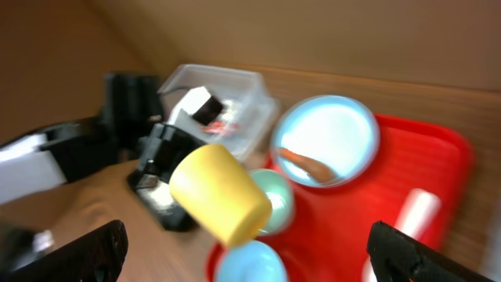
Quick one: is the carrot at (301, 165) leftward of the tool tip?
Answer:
nope
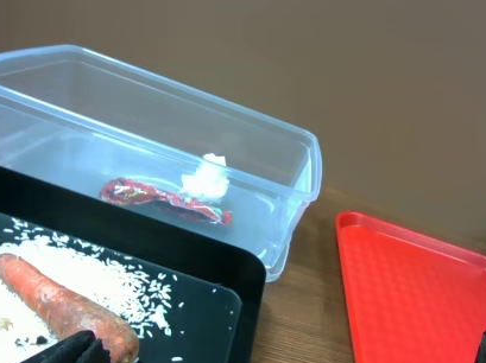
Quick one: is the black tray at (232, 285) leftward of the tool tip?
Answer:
yep
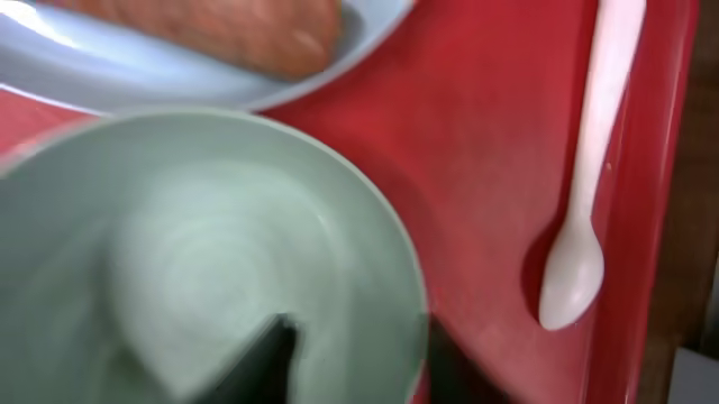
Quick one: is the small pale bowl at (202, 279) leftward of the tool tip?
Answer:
yep
